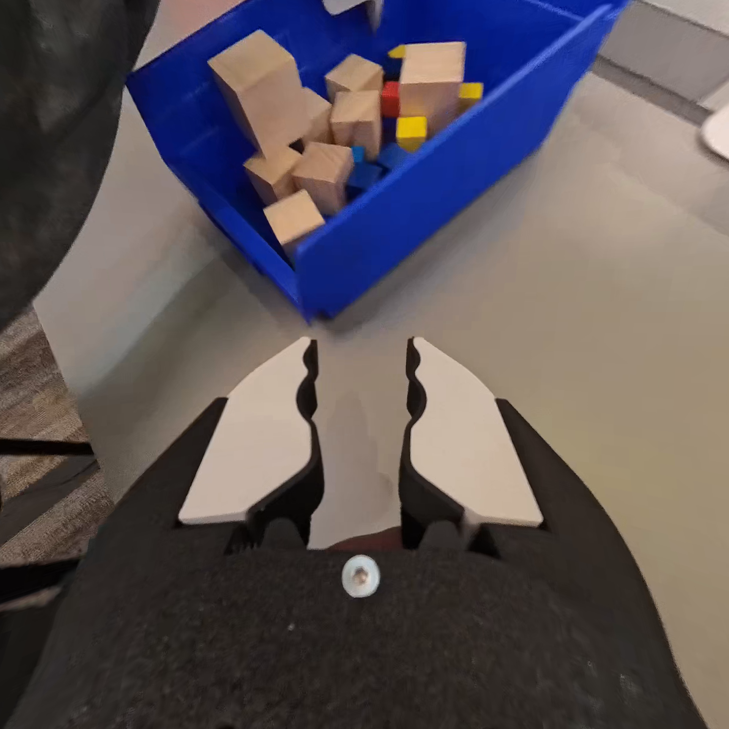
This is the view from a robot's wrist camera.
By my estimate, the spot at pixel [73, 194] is 17.1 centimetres from the camera.
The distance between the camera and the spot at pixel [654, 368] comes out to 21.4 centimetres.
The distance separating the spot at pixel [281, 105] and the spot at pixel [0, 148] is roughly 17.6 centimetres.
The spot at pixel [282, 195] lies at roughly 26.7 centimetres from the camera.
